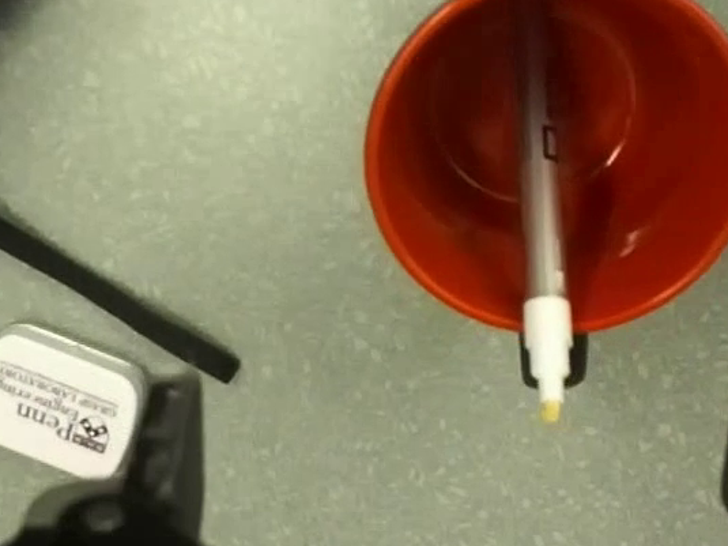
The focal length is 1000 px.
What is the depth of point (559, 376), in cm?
23.2
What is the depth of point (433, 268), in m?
0.250
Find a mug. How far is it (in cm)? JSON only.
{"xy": [672, 124], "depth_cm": 26.9}
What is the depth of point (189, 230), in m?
0.345
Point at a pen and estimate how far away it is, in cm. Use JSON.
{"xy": [543, 217], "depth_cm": 24.8}
